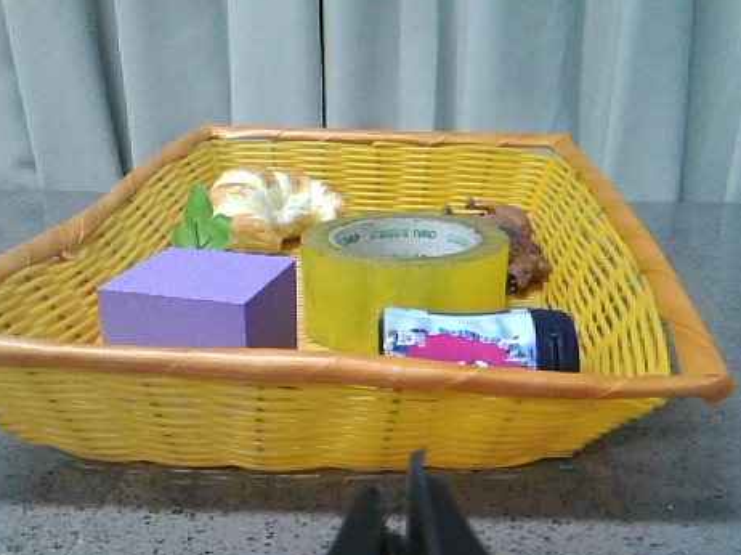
In this wrist-cam shot, is the bread roll seen at column 273, row 201 right of the fingers? No
In 3D, how far are the fingertips from the yellow tape roll seen at column 404, row 276? No need to be exact. Reply in plain English. About 26 centimetres.
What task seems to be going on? Picking or placing items in a basket
the yellow basket seen at column 315, row 400 or the spot seen at column 481, row 339 closer to fingers
Reply in plain English. The yellow basket.
Along the gripper's forward direction, how far do the fingertips have left to the bread roll seen at column 273, row 201? No need to be exact. Reply in plain English. Roughly 43 centimetres.
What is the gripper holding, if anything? Nothing
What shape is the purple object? It is a rectangular block with flat sides.
